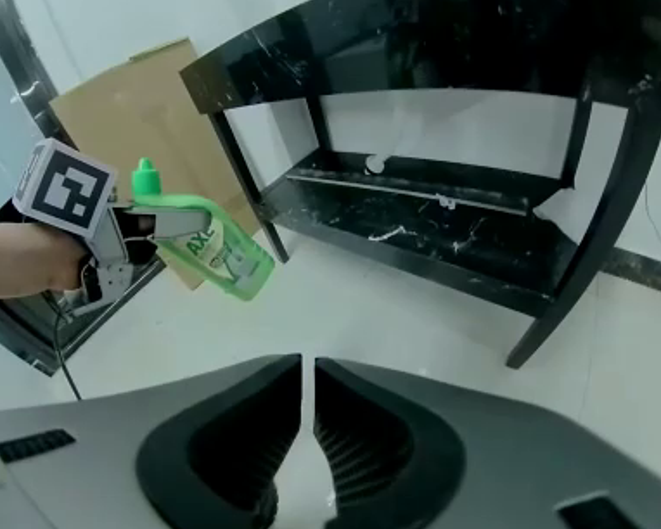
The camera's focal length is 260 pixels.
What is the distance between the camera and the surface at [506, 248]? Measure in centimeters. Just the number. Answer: 49.0
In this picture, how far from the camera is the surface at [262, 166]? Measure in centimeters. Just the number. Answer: 117.3
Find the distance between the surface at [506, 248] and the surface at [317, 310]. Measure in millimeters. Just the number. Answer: 642
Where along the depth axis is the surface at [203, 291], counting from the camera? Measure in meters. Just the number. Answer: 1.150
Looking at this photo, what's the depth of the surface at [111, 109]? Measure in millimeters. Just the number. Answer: 654
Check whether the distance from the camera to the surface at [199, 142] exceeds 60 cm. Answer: yep
